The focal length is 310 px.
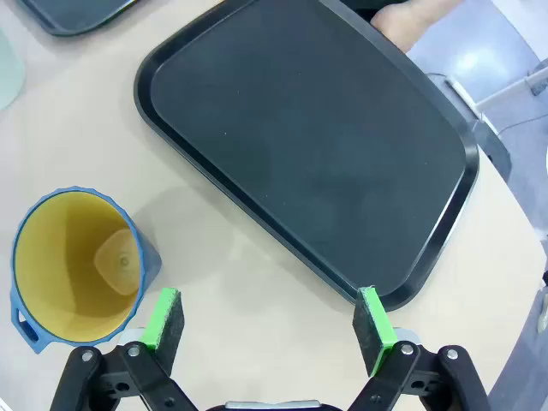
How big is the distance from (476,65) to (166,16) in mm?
2097

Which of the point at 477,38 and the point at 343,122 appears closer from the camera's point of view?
the point at 343,122

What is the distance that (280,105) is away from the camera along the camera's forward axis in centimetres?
28.1

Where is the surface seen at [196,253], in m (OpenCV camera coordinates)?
(-0.065, 0.034, 0.252)

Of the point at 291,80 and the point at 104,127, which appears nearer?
the point at 104,127

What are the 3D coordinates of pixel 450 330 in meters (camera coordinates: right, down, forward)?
(0.205, 0.137, 0.302)

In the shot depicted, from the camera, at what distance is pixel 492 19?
175.8 cm

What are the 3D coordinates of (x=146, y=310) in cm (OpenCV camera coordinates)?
(-10.7, 8.2, 23.6)

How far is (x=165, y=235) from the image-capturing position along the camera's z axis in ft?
0.81

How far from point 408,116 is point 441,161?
0.209 feet

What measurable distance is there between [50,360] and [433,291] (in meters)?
0.40

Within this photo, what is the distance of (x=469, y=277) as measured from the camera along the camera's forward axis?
316 mm

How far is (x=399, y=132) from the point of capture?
30.9 centimetres

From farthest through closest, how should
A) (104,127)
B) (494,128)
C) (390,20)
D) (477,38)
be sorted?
(477,38) → (494,128) → (390,20) → (104,127)

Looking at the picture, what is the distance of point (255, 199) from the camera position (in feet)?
0.87

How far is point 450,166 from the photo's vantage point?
321mm

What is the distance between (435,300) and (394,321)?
58 millimetres

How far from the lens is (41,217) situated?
0.13 meters

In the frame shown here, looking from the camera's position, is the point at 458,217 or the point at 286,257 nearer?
the point at 286,257

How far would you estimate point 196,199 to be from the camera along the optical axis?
258mm

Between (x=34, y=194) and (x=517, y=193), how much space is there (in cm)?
215.5

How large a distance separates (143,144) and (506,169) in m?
1.28

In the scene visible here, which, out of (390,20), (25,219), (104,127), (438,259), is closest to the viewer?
(25,219)
